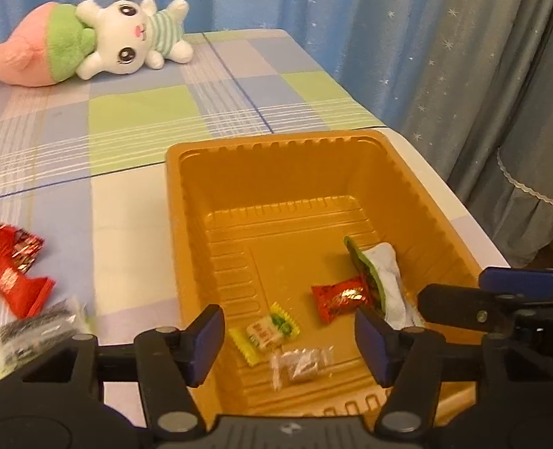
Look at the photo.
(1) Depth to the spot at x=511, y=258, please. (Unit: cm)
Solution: 130.6
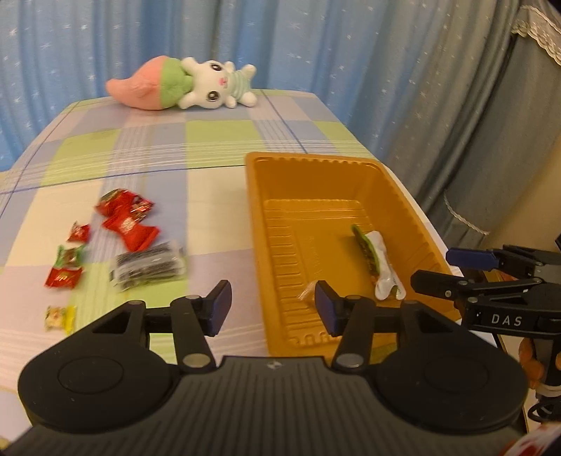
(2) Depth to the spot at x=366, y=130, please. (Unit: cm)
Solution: 96.5
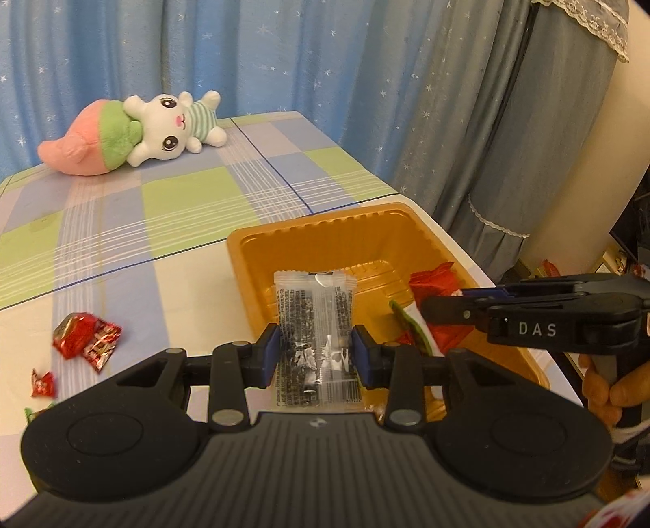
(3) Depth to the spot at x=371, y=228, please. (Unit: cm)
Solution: 34.2
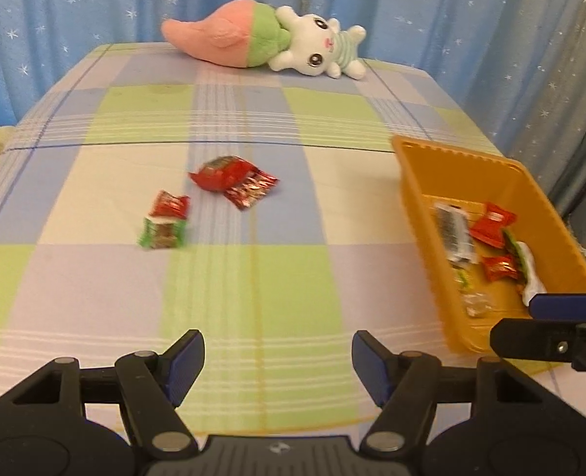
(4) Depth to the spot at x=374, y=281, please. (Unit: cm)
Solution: 33.9
